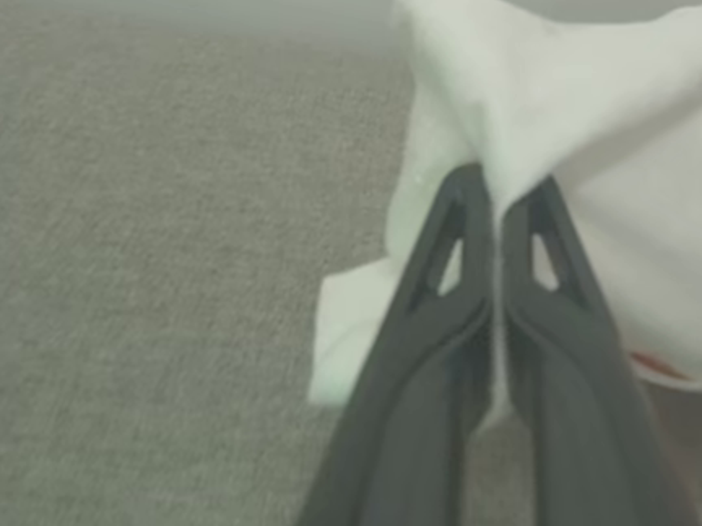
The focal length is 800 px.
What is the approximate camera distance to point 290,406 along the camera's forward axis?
0.636ft

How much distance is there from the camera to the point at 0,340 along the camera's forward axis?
204 millimetres

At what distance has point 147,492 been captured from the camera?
0.587ft

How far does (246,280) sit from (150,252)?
2.7 centimetres

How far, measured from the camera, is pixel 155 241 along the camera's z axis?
0.751 ft

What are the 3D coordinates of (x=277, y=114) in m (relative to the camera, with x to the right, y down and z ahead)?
(-0.025, -0.051, 0.280)

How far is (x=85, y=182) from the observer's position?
244 mm

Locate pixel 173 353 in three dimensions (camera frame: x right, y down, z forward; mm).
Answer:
(-40, 20, 202)

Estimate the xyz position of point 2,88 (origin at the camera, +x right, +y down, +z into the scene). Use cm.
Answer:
(-11.1, -5.8, 27.8)

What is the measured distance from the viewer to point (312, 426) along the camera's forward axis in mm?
191

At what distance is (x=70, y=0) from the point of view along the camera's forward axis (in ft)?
1.646

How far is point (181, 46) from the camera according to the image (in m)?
0.314

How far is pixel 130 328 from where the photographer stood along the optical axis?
207 millimetres
